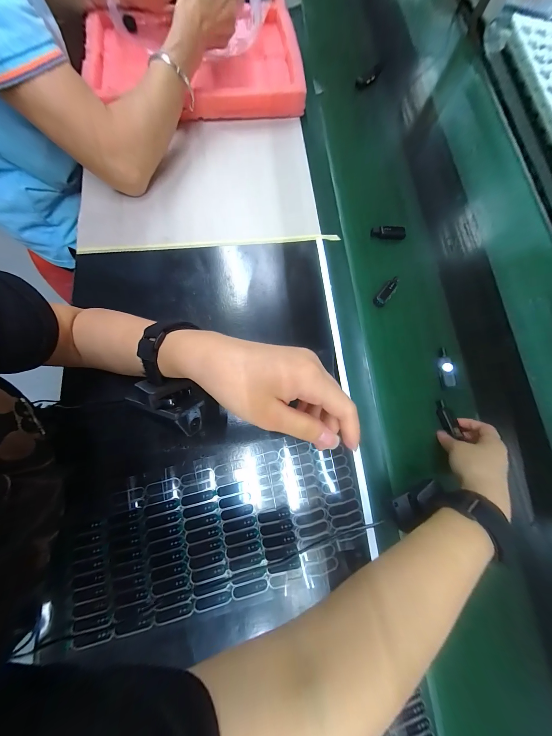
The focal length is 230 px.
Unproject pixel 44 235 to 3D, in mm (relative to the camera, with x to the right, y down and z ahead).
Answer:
(-469, -268, 473)

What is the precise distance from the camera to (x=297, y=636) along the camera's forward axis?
162 mm

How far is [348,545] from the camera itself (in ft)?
0.904

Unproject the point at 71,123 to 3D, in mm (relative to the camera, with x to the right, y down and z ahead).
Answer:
(-241, -288, 276)

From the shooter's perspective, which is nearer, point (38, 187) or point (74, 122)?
point (74, 122)

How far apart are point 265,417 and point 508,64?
950mm

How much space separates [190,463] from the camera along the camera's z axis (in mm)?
286

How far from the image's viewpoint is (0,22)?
222 millimetres

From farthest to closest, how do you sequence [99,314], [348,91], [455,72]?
[455,72] → [348,91] → [99,314]

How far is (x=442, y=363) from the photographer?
13.33 inches

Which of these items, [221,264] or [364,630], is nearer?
[364,630]

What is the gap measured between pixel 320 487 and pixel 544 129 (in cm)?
81.1

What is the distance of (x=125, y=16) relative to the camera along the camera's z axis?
16.74 inches

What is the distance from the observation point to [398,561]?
19.5 centimetres

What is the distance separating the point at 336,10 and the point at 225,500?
3.193 ft

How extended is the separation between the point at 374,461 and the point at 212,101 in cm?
61.2

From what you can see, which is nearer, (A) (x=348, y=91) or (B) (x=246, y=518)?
(B) (x=246, y=518)

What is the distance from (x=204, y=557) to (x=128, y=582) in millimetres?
82

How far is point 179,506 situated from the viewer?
0.896 ft

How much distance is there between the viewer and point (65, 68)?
261mm

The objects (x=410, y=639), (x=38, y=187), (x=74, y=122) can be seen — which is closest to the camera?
(x=410, y=639)

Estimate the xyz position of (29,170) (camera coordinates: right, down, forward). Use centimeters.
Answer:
(-41.8, -33.4, 39.6)

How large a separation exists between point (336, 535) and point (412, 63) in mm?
1464
